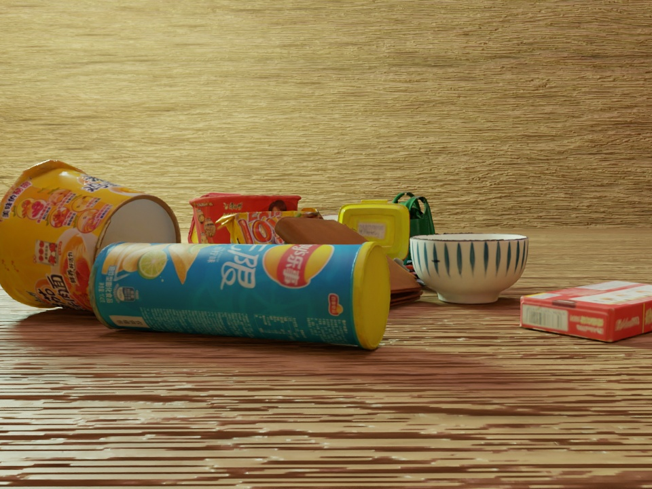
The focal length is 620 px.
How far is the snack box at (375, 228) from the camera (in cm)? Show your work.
Edges: (341, 206), (408, 252)
Real size across the line of sight ≈ 10.4 cm
Size in pixels = √((408 - 341)² + (252 - 206)²) = 81 px
Distance = focal length × real size / size in pixels = 620 × 10.4 / 81 = 79.6 cm
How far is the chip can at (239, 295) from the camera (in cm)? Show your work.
Edges: (89, 294), (390, 297)
Real size across the line of sight ≈ 21.7 cm
Size in pixels = √((390 - 89)² + (297 - 294)²) = 301 px
Distance = focal length × real size / size in pixels = 620 × 21.7 / 301 = 44.7 cm
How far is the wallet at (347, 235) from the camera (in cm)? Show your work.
Edges: (284, 217), (419, 297)
Real size across the line of sight ≈ 15.6 cm
Size in pixels = √((419 - 284)² + (297 - 217)²) = 157 px
Distance = focal length × real size / size in pixels = 620 × 15.6 / 157 = 61.6 cm
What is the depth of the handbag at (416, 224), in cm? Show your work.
Edges: (398, 194), (410, 263)
Real size across the line of sight ≈ 12.2 cm
Size in pixels = √((410 - 398)² + (263 - 194)²) = 70 px
Distance = focal length × real size / size in pixels = 620 × 12.2 / 70 = 108.1 cm
